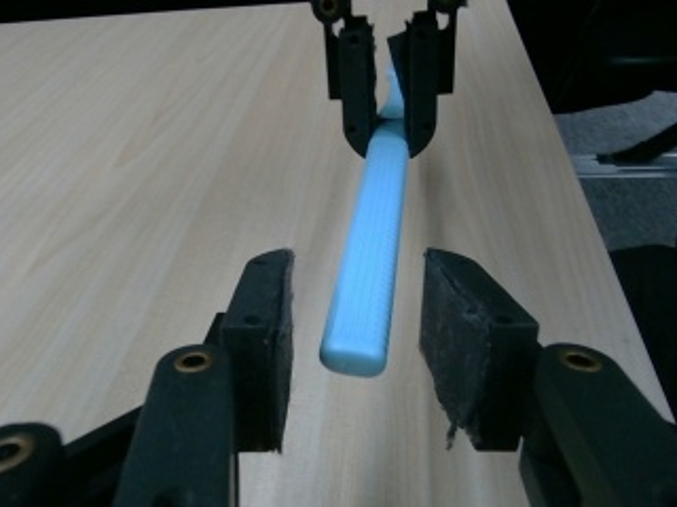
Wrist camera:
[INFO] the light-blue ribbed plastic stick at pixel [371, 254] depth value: 11.2 cm
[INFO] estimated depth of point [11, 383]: 17.2 cm
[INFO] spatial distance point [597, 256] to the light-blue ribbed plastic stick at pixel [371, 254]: 12.6 cm
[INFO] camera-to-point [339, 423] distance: 15.2 cm
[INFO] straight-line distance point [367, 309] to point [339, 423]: 6.9 cm
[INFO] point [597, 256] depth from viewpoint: 19.1 cm
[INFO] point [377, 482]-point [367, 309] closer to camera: point [367, 309]
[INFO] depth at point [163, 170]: 26.1 cm
